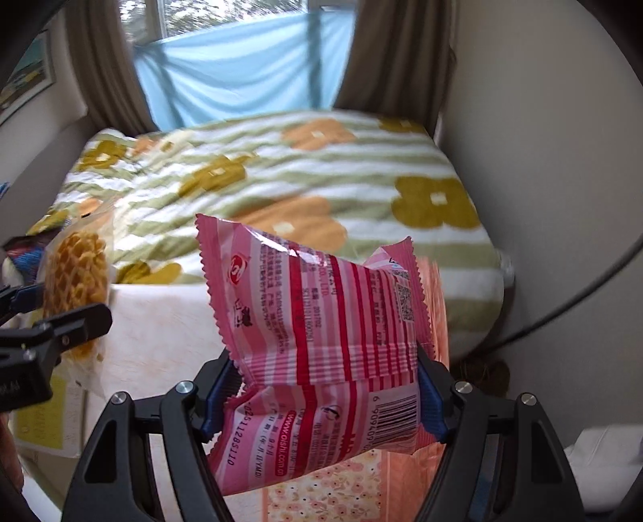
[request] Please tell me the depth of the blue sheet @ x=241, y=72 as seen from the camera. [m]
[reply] Approximately 0.993 metres
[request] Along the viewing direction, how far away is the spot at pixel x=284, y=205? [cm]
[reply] Approximately 62.4 centimetres
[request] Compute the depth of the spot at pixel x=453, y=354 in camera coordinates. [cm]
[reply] Approximately 50.5 centimetres
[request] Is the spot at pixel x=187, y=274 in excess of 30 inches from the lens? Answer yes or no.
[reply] No
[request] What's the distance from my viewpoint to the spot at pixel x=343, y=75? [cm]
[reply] Approximately 89.7 centimetres
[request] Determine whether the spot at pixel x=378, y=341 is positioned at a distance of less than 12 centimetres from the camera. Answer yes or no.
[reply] Yes
